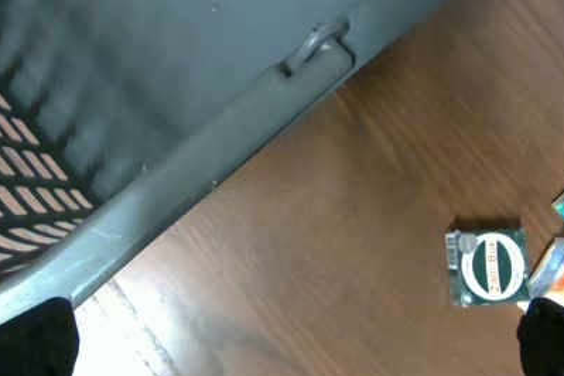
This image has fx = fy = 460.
Confirm or deny: the green packet near (486,253) is wider than 3.2 centimetres. Return a boolean. Answer: True
Along the viewing direction, how far away is the grey basket? Answer: Roughly 39.5 centimetres
Checking: how far is the green packet near (486,253) from my camera right now? Answer: Roughly 38.5 centimetres
